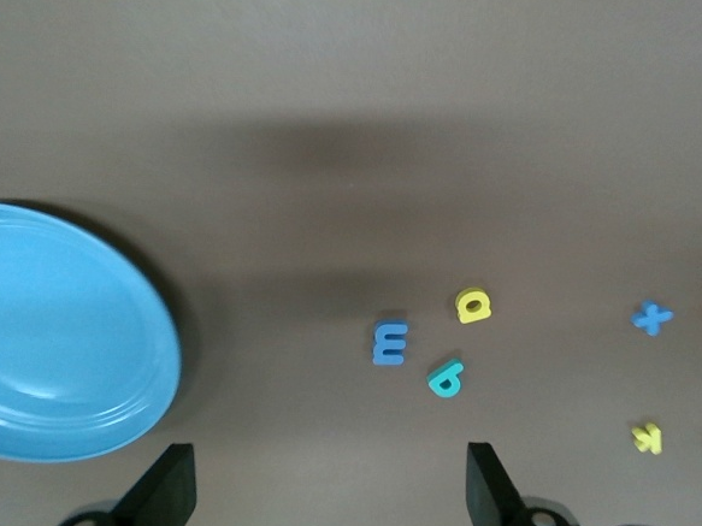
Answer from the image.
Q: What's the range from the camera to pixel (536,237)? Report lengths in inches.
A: 13.0 in.
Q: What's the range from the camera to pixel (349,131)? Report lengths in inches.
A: 11.5 in.
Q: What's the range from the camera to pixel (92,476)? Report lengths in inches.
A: 15.1 in.
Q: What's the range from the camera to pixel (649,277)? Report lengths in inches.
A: 13.8 in.
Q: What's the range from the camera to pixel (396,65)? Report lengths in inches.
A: 11.0 in.
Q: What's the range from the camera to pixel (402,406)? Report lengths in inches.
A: 15.0 in.
